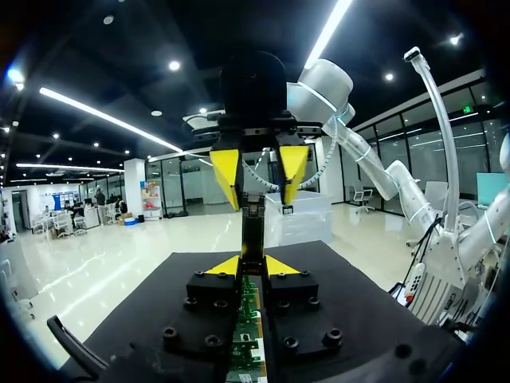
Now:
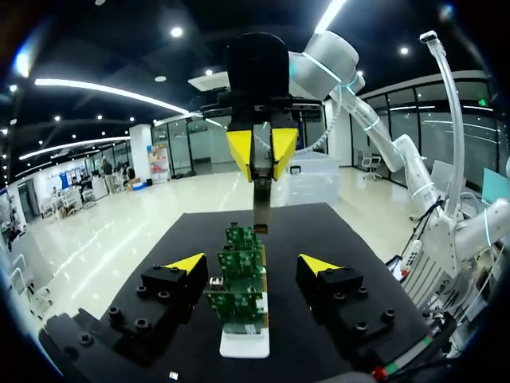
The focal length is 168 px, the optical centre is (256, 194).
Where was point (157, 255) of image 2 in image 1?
[143, 293]
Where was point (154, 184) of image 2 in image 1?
[146, 221]
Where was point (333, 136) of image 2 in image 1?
[324, 174]
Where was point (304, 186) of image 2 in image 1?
[295, 226]
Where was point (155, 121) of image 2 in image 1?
[150, 157]
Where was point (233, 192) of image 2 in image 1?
[225, 234]
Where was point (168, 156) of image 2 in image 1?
[161, 194]
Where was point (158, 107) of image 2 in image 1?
[153, 142]
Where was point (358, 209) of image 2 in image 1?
[354, 243]
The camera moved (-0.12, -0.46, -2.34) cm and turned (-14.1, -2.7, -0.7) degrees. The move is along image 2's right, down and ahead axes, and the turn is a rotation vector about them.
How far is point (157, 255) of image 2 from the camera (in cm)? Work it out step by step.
Same point in image 1: (143, 293)
Lens distortion: too large to triangulate
Estimated depth: about 43.9 cm
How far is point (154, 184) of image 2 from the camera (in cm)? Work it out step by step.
Same point in image 1: (146, 221)
Lens distortion: too large to triangulate
Estimated depth: about 534.6 cm
